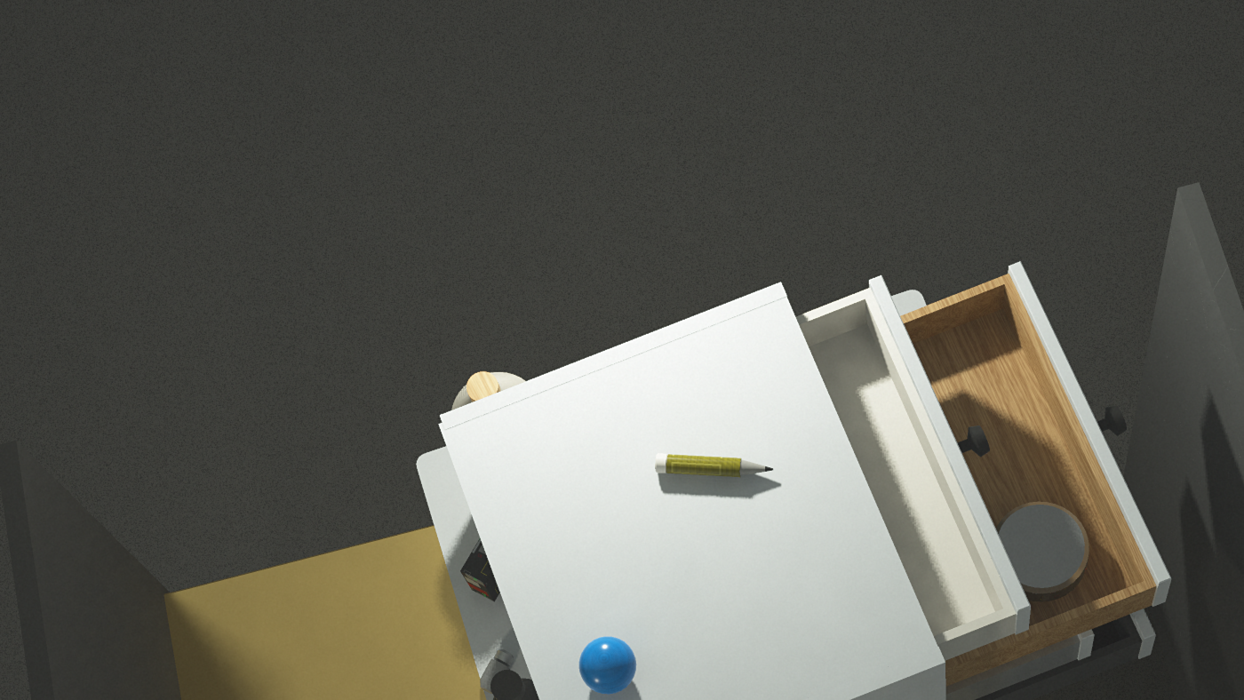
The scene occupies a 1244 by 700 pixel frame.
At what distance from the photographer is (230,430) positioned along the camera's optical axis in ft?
11.415

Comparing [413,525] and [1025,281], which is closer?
[1025,281]

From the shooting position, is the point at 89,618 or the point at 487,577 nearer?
the point at 89,618

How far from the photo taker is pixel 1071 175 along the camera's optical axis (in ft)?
11.382

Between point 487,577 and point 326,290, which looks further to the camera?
point 326,290

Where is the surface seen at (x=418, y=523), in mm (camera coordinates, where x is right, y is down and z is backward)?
(-263, 225, -3401)

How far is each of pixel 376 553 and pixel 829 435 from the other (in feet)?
2.259

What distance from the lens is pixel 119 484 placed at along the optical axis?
3470 mm

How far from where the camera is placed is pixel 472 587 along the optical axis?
106.44 inches

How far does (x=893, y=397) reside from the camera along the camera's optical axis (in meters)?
2.330

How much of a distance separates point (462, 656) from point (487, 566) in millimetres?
110

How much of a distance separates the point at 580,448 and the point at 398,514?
1.191 metres

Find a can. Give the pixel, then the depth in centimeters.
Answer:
(1045, 549), 232.3 centimeters

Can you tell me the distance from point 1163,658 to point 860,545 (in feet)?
3.781

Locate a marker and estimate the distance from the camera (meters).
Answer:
(706, 465), 2.216 meters

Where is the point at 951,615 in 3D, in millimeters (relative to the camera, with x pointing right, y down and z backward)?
(282, 227, -2253)

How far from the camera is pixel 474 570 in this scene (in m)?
2.651

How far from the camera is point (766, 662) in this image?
216.5 centimetres

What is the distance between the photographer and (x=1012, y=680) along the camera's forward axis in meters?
2.402
